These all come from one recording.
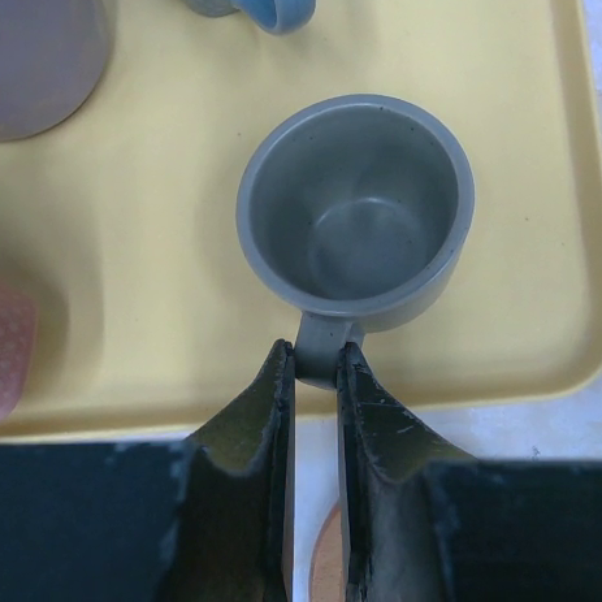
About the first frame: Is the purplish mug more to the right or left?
left
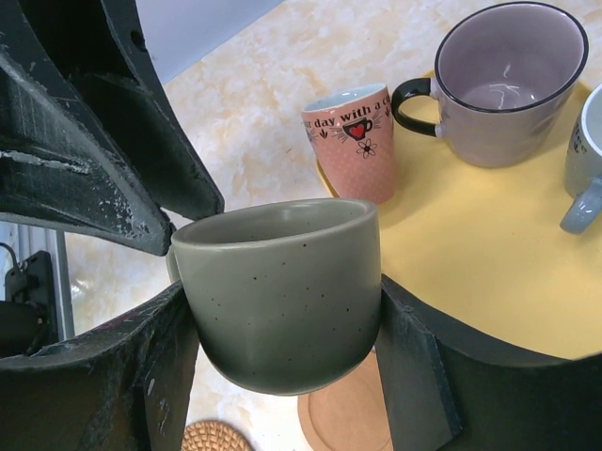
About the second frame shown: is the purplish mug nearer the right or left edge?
right
